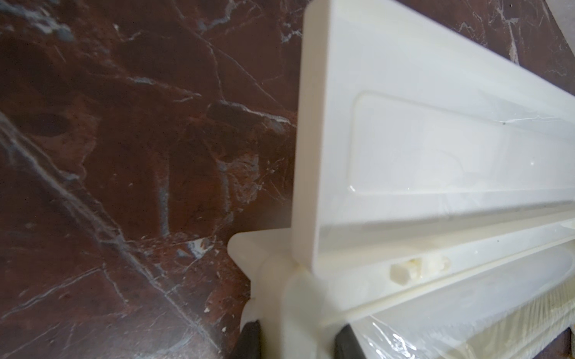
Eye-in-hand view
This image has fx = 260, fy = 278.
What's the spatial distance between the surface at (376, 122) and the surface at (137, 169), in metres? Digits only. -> 0.107
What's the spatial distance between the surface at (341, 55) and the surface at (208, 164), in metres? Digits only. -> 0.092
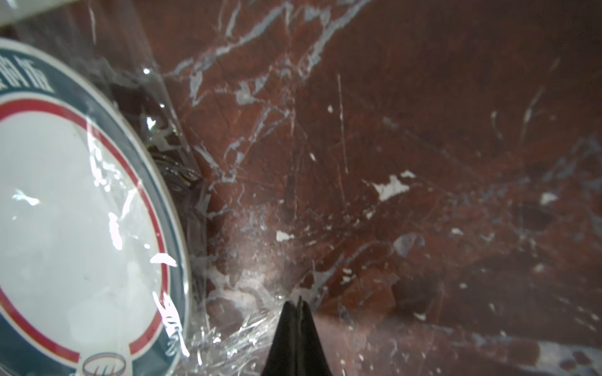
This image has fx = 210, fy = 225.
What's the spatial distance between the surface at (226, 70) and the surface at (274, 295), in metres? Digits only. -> 0.099
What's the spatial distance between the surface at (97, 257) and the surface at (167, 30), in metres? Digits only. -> 0.116
